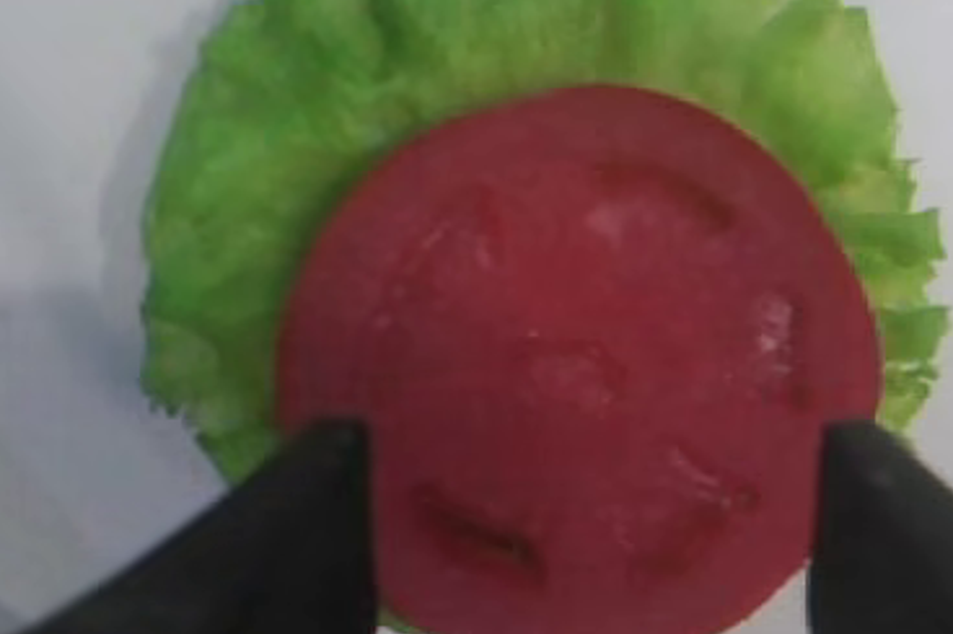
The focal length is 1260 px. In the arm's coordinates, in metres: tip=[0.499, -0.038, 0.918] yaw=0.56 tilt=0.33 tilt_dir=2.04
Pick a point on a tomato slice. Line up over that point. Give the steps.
Tomato slice: at (576, 368)
Where the gripper would land: (584, 420)
Offset right in the picture ≈ -0.002 m
Offset up in the picture ≈ 0.007 m
Picture right, in the arm's axes = (cos(yaw), sin(yaw)) = (cos(0.56), sin(0.56)) = (0.847, 0.531)
Picture up, in the arm's axes = (-sin(yaw), cos(yaw)) = (-0.531, 0.847)
Move = offset right × picture right + offset up × picture up = -0.002 × (0.847, 0.531) + 0.007 × (-0.531, 0.847) = (-0.005, 0.005) m
Goal = tip + move = (0.499, -0.038) + (-0.005, 0.005) = (0.494, -0.033) m
Length of the move = √((-0.005)² + 0.005²) = 0.007 m
Already lined up (within 0.02 m)? 0.007 < 0.02, so yes
